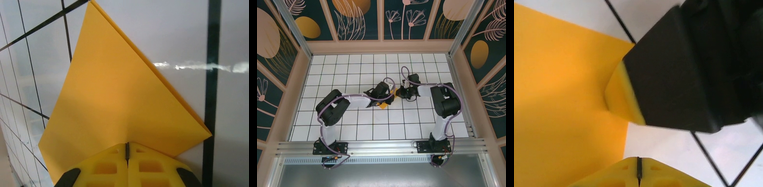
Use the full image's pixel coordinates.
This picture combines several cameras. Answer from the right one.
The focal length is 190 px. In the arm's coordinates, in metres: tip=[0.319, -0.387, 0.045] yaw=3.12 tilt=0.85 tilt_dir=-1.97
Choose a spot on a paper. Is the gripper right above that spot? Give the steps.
Paper: pixel (545, 106)
Going straight down, the gripper lands at: (618, 165)
Gap right in the picture ~ -0.048 m
Gap up in the picture ~ 0.035 m
Picture right, in the arm's axes = (cos(yaw), sin(yaw)) = (cos(3.12), sin(3.12)) = (-1.000, 0.022)
Picture up, in the arm's axes = (-sin(yaw), cos(yaw)) = (-0.022, -1.000)
Move = gap right * picture right + gap up * picture up = -0.048 * (-1.000, 0.022) + 0.035 * (-0.022, -1.000) = (0.047, -0.036) m
Goal = tip + move = (0.319, -0.387) + (0.047, -0.036) = (0.366, -0.423) m
Length of the move = sqrt(0.047**2 + (-0.036)**2) = 0.059 m
Lined up (within 0.02 m)? 0.059 >= 0.02, so no
